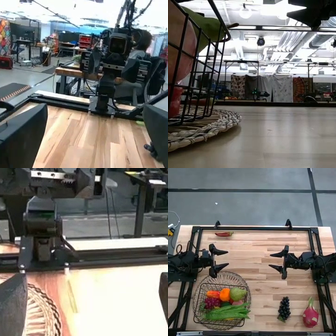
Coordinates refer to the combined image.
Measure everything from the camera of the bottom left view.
1. Could you estimate how far pixel <38, 330> is from the camera?
(A) 0.32 m
(B) 0.45 m
(C) 0.64 m
(D) 0.23 m
(B) 0.45 m
2. Could you estimate how far pixel <75, 213> is from the camera?
(A) 6.53 m
(B) 3.61 m
(B) 3.61 m
3. Could you estimate how far pixel <155, 229> is from the camera?
(A) 3.32 m
(B) 2.12 m
(A) 3.32 m
4. Could you estimate how far pixel <127, 209> is from the camera?
(A) 7.31 m
(B) 1.89 m
(C) 0.96 m
(D) 3.71 m
(D) 3.71 m
5. Could you estimate how far pixel <152, 197> is from the camera?
(A) 7.68 m
(B) 16.62 m
(C) 35.97 m
(D) 3.55 m
(D) 3.55 m
6. Could you estimate how far pixel <12, 320> is from the camera?
(A) 0.06 m
(B) 0.09 m
(B) 0.09 m
7. Looking at this photo, what's the depth of pixel <30, 311>?
(A) 0.50 m
(B) 0.75 m
(A) 0.50 m
